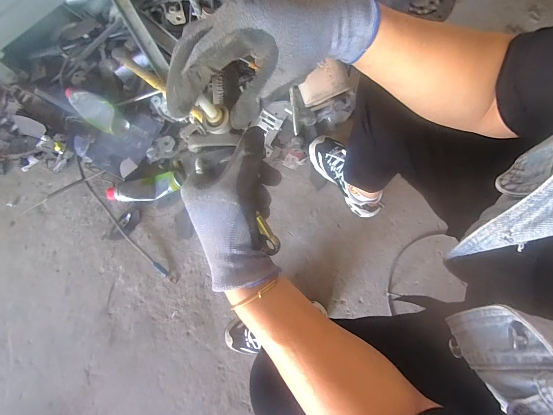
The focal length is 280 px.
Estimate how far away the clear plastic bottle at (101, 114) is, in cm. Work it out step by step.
Edge pixels: (65, 90), (126, 131)
Real size ≈ 20.1 cm
Size in pixels = √((126 − 65)² + (131 − 90)²) = 73 px
Depth = focal length × real size / size in pixels = 280 × 20.1 / 73 = 77.1 cm
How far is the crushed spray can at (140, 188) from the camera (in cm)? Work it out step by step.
Edge pixels: (106, 198), (182, 180)
Real size ≈ 22.1 cm
Size in pixels = √((182 − 106)² + (198 − 180)²) = 78 px
Depth = focal length × real size / size in pixels = 280 × 22.1 / 78 = 79.3 cm
